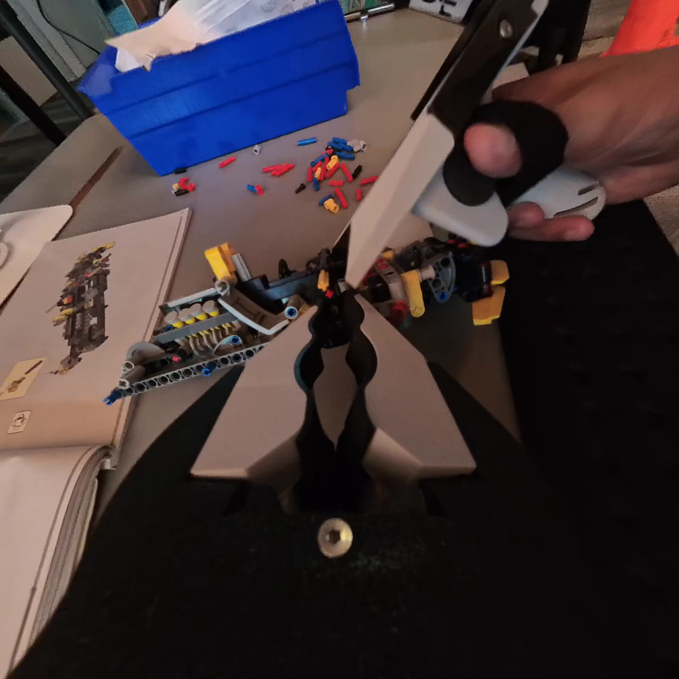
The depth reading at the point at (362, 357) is 10 cm.
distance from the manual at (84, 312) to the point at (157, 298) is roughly 8 cm
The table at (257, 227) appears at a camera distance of 29 cm.
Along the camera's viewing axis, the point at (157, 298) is 26 cm out.
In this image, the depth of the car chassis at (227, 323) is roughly 16 cm.
